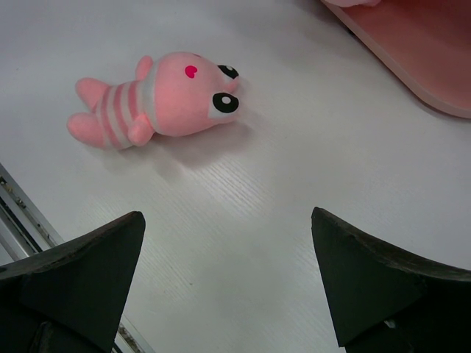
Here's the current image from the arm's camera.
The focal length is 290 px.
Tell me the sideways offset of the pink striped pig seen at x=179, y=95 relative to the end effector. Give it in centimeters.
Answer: 5.4cm to the left
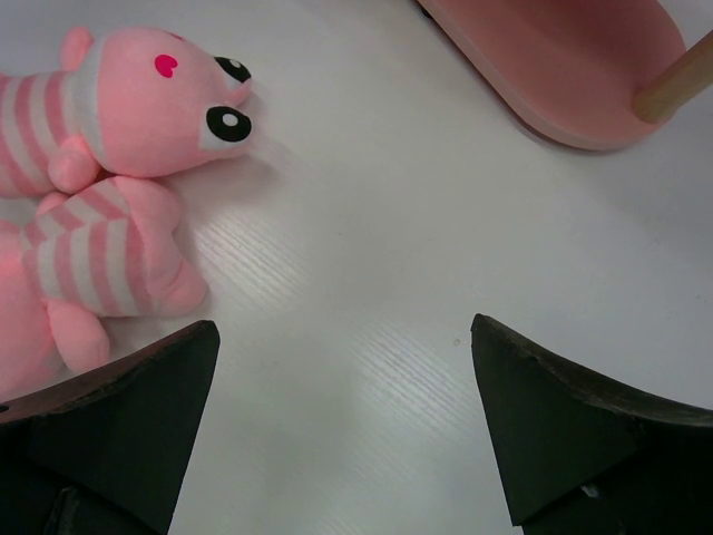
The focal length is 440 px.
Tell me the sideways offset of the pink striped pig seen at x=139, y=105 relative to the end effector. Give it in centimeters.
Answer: 12.5cm to the left
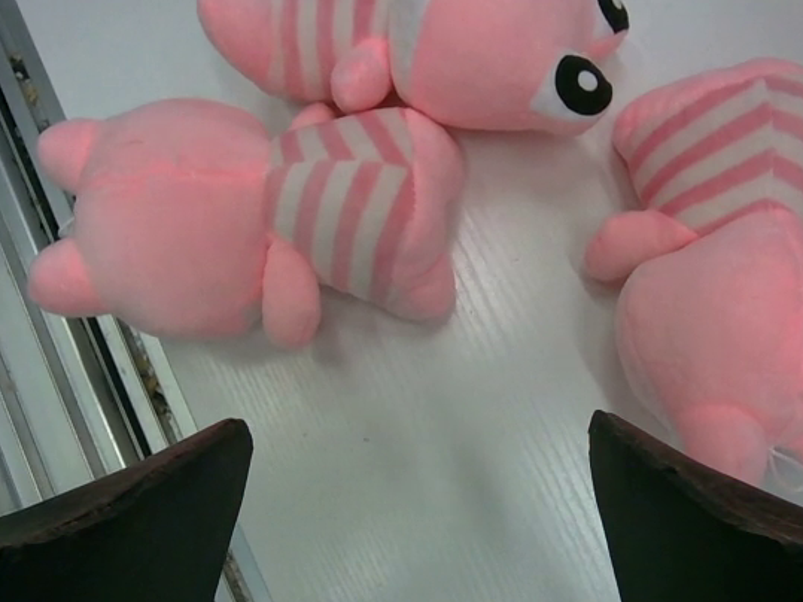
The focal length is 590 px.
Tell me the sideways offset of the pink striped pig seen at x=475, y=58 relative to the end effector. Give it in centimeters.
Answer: 2.2cm to the right
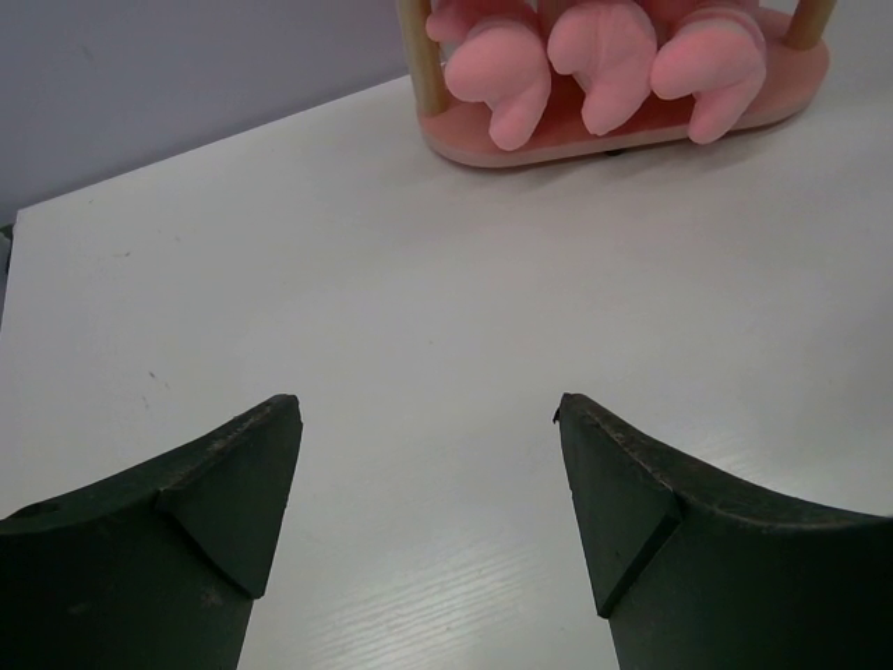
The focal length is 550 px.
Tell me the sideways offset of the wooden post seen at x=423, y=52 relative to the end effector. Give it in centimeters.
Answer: 1.6cm to the left
